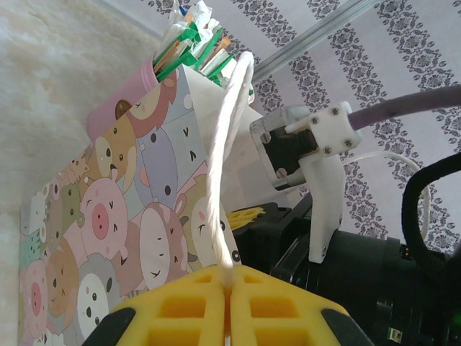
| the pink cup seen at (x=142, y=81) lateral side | Left. |
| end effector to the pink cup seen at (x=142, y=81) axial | 30 cm. |
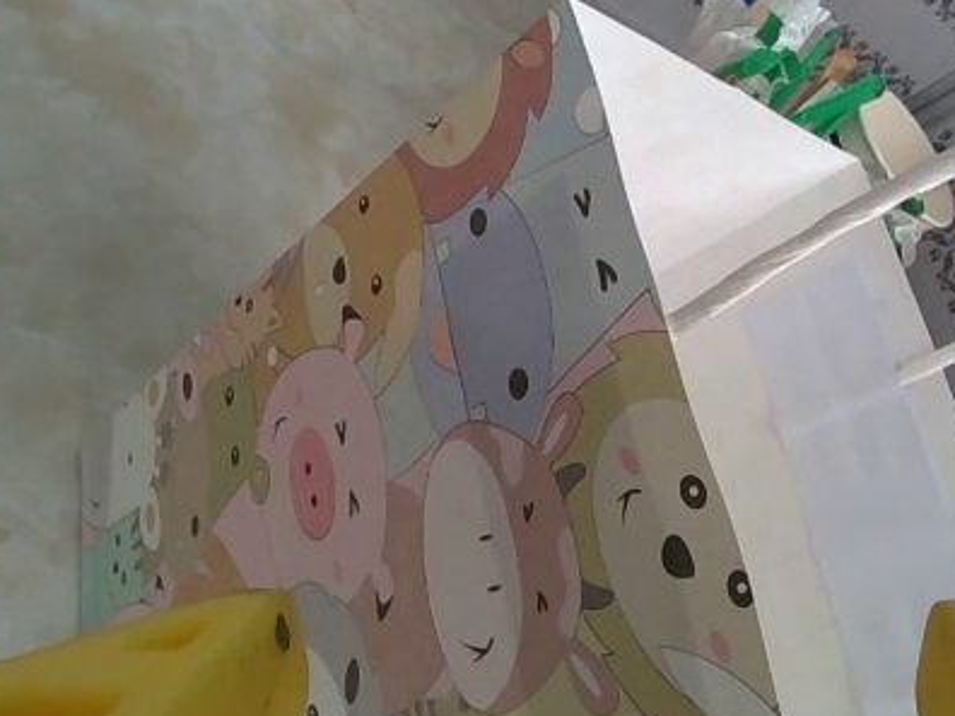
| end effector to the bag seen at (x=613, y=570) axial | 6 cm. |
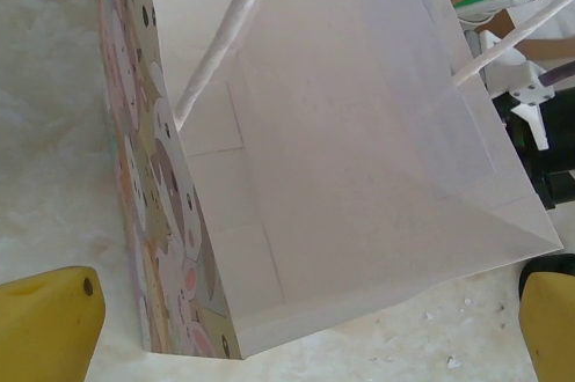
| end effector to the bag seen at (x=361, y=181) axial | 13 cm. |
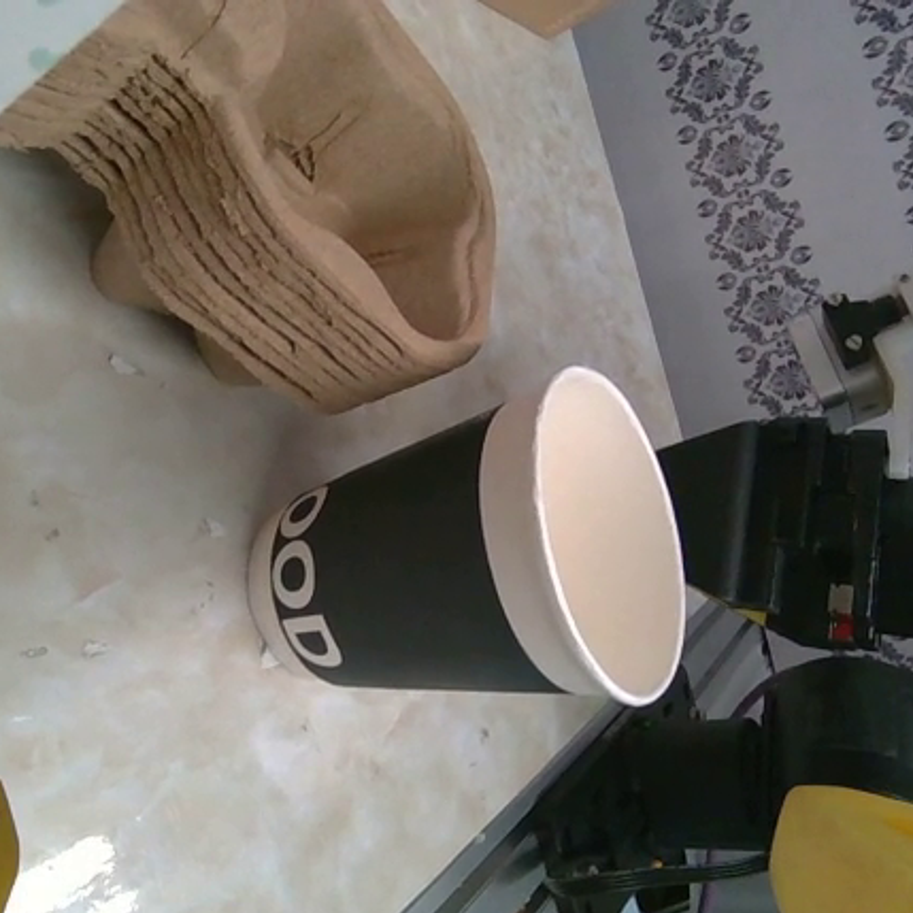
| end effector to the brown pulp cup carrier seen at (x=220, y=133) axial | 12 cm. |
